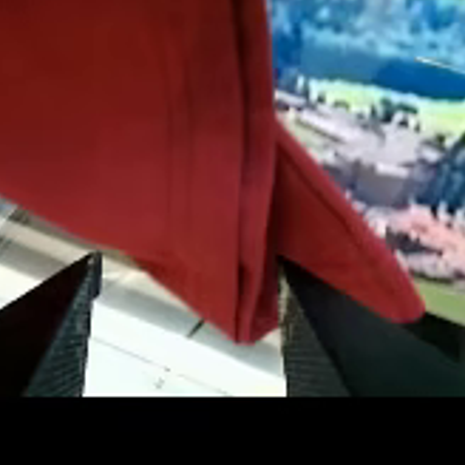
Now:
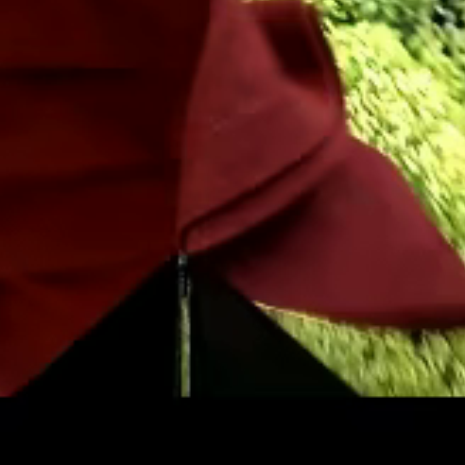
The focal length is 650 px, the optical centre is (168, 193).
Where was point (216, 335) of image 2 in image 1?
on the gripper
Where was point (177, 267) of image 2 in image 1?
on the gripper
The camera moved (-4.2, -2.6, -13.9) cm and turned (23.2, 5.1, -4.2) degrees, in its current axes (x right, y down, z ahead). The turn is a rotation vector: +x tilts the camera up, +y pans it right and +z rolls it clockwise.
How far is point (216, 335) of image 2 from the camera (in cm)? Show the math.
Match in image 1: it moves with the camera, so can't triangulate
Depth by eye ≈ 12.0 cm
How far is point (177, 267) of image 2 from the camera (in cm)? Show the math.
Match in image 1: it moves with the camera, so can't triangulate
Depth by eye ≈ 15.4 cm
